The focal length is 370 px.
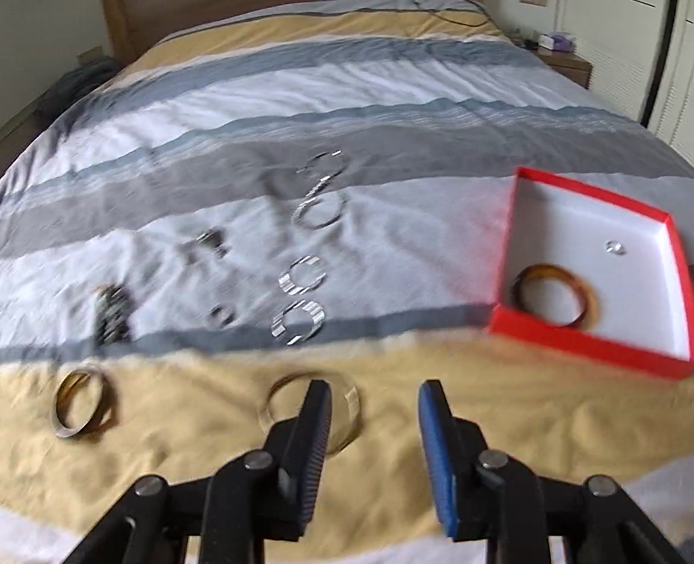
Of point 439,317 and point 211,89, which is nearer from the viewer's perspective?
point 439,317

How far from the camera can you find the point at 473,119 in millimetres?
535

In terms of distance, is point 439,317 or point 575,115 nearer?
point 439,317

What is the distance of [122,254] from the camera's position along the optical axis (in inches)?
15.23

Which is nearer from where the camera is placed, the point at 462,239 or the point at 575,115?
the point at 462,239

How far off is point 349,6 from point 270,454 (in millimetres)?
1580

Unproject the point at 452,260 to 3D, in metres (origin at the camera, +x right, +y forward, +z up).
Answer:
(0.100, 0.339, 0.021)

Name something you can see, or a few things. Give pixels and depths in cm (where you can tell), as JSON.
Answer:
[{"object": "chain necklace", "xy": [319, 189]}, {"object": "white floor", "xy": [636, 305], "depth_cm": 28.4}, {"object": "amber bangle", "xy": [580, 291]}, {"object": "pale clear bangle", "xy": [351, 407]}, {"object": "small silver ring", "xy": [614, 248]}, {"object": "gold bangle", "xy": [59, 412]}]

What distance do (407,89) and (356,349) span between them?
0.573 m

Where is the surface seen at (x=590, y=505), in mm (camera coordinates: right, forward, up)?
(49, 53, -46)

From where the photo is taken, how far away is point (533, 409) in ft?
0.776

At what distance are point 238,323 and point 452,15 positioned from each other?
1.440m

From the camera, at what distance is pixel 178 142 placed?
58.3 centimetres

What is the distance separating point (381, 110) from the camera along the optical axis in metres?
0.579

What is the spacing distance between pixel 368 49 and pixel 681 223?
91.6 centimetres

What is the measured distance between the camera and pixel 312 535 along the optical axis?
0.636 feet

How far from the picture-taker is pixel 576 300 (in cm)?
29.4

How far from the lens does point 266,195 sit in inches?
16.91
